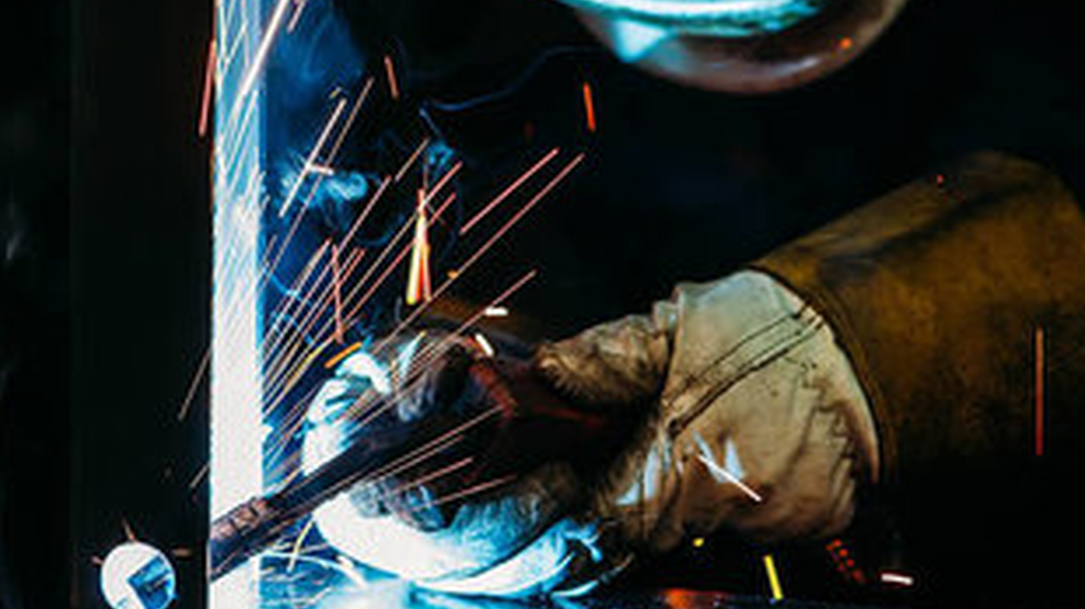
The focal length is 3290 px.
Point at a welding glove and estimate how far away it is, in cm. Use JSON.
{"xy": [722, 418], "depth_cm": 111.1}
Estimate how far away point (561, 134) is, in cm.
117.6
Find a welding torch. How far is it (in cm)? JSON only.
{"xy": [435, 442], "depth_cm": 109.0}
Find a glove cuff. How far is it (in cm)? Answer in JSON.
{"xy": [974, 316], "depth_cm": 111.7}
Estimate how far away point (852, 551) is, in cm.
114.8
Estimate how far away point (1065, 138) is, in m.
1.132
